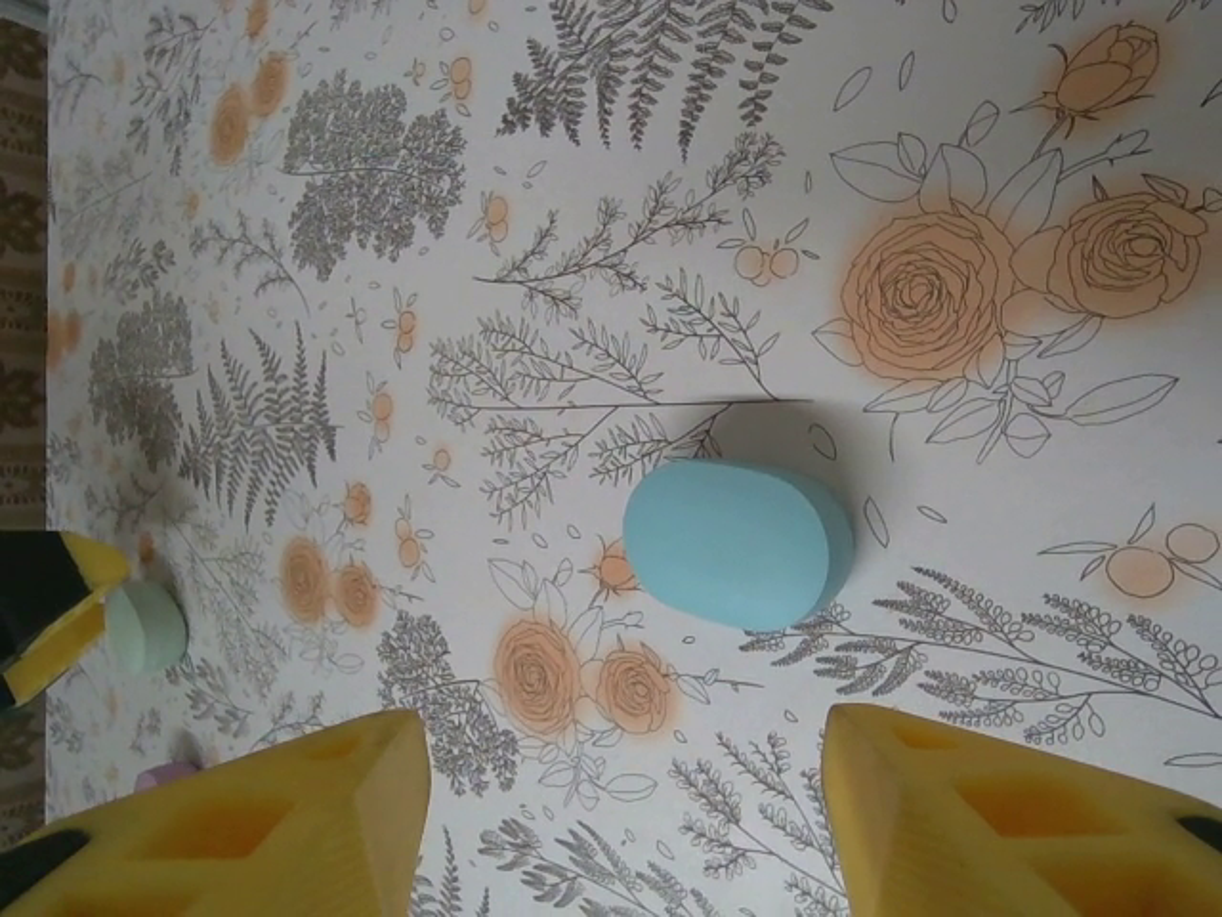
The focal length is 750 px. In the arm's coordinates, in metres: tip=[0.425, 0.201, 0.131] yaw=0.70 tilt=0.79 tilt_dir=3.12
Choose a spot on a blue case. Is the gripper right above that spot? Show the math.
Blue case: pixel (739, 541)
Spot straight below the gripper: (901, 614)
Error right in the picture: about -0.031 m
Error up in the picture: about 0.019 m
Picture right, in the arm's axes = (cos(yaw), sin(yaw)) = (cos(0.70), sin(0.70)) = (0.765, 0.644)
Picture up, in the arm's axes = (-sin(yaw), cos(yaw)) = (-0.644, 0.765)
Move = error right * picture right + error up * picture up = -0.031 * (0.765, 0.644) + 0.019 * (-0.644, 0.765) = (-0.036, -0.005) m
Goal = tip + move = (0.425, 0.201) + (-0.036, -0.005) = (0.389, 0.196) m
Length of the move = sqrt((-0.036)^2 + (-0.005)^2) = 0.036 m
Lined up (within 0.02 m)? 0.036 >= 0.02, so no
